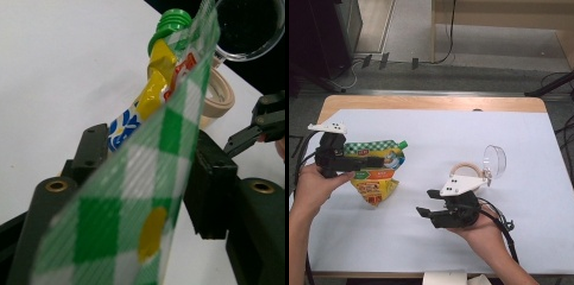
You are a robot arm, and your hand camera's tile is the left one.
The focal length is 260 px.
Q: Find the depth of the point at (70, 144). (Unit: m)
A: approx. 0.266 m
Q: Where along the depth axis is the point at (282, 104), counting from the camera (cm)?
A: approx. 24.5 cm
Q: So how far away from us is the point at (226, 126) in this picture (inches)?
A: approx. 17.2 in
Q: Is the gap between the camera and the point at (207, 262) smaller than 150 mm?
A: no
